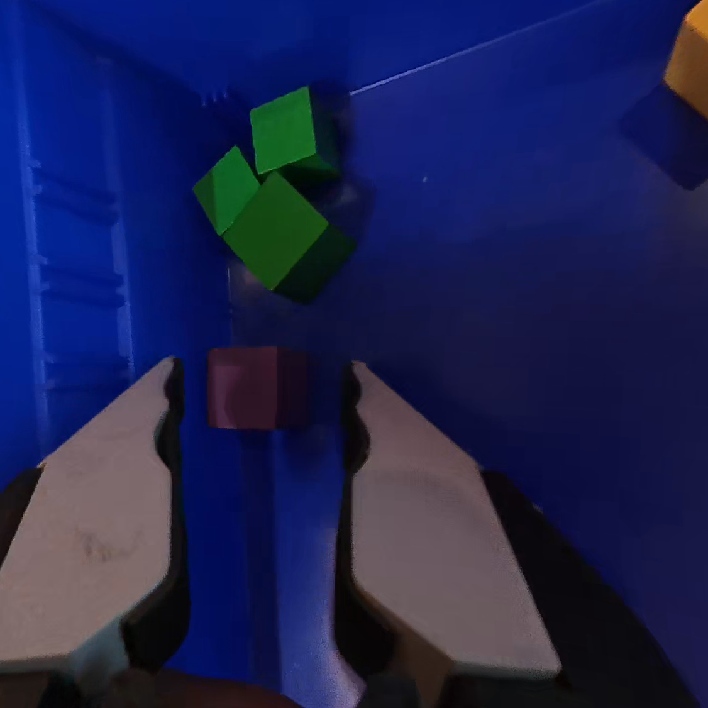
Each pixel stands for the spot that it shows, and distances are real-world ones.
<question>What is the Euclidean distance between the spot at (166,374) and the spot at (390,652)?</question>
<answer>Around 3.1 inches</answer>
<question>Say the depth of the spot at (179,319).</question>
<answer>Around 6.0 inches</answer>
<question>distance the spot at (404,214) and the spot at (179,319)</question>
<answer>Around 3.0 inches</answer>
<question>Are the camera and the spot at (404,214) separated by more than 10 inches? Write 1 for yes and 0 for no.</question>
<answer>0</answer>
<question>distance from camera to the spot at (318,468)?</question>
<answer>Around 6.6 inches</answer>
